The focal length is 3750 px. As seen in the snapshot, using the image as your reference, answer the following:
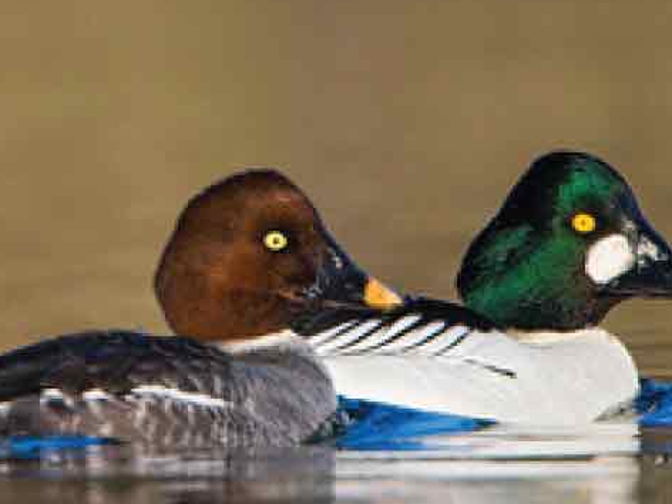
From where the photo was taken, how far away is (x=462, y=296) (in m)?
15.8

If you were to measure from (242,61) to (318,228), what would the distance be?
949 inches

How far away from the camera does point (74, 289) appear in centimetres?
1957

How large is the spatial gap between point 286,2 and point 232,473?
3637 cm

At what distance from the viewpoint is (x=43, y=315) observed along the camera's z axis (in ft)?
60.4

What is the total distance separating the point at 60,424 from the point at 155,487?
0.90 m

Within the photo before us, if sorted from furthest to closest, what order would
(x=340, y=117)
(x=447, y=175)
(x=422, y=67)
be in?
(x=422, y=67) → (x=340, y=117) → (x=447, y=175)

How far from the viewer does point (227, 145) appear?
28863 mm

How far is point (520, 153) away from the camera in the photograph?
27958 mm

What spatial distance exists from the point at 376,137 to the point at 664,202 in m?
6.35

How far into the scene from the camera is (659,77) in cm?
3501

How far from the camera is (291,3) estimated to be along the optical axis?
160ft

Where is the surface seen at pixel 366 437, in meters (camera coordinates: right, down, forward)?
(0.11, 0.69, 13.96)

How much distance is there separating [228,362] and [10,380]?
0.91m

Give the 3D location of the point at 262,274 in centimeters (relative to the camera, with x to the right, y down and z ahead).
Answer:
(-28, 8, 1424)

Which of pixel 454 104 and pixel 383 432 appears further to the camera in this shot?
pixel 454 104

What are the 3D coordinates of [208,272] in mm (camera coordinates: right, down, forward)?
(-481, 78, 14168)

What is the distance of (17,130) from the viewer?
104 ft

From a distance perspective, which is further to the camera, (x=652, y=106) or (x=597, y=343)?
(x=652, y=106)

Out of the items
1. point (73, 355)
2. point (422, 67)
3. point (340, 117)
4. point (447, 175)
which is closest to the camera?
point (73, 355)

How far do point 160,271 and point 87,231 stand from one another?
8854mm

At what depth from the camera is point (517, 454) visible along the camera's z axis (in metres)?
13.4

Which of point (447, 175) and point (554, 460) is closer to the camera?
point (554, 460)
